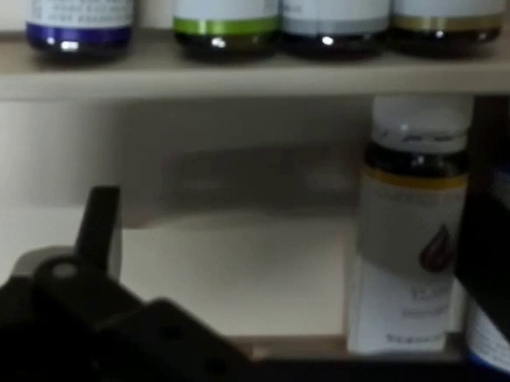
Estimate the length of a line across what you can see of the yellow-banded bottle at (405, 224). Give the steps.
Real size ≈ 2.3 cm
Endpoints: (357, 219), (457, 230)
Size in pixels = √((457 - 357)² + (230 - 219)²) = 101 px
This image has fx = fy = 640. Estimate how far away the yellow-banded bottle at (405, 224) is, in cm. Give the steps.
Distance from the camera = focal length × real size / size in pixels = 640 × 2.3 / 101 = 14.6 cm
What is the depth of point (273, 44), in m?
0.143
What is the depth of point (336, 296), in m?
0.178
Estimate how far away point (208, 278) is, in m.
0.177
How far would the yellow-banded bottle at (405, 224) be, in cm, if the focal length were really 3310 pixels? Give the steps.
Distance from the camera = focal length × real size / size in pixels = 3310 × 2.3 / 101 = 75.4 cm
